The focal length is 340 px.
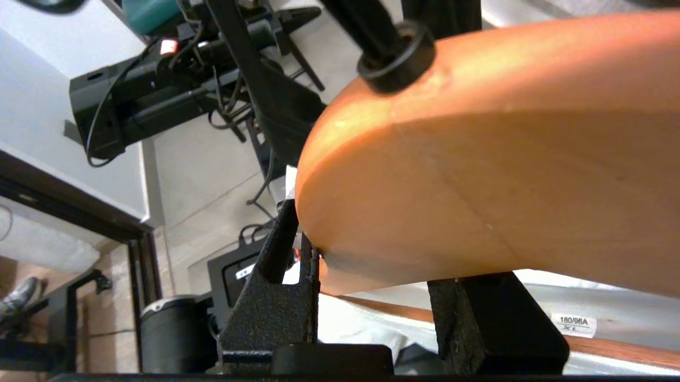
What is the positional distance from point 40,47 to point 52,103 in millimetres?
261

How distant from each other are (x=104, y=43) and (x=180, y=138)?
46.2 cm

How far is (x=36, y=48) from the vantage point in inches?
49.53

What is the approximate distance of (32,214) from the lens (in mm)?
1084

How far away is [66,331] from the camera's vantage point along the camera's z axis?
3.591ft

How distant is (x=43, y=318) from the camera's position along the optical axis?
117.7 centimetres

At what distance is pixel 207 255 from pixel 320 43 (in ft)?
3.57

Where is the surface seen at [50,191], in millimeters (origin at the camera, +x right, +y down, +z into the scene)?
(-917, 9, 1063)

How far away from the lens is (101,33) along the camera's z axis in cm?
133.3

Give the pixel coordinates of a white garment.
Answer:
(362, 329)

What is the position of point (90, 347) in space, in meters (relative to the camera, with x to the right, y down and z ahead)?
(-0.850, 0.538, 1.140)

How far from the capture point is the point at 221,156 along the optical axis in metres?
1.45

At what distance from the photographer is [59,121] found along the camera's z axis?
117.2 centimetres

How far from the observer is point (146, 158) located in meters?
1.50

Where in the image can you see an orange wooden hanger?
(478,175)

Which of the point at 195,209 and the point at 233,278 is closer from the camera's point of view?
the point at 233,278

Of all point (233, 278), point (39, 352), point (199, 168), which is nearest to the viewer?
point (233, 278)

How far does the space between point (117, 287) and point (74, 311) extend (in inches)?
5.50

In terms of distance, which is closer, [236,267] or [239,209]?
[236,267]
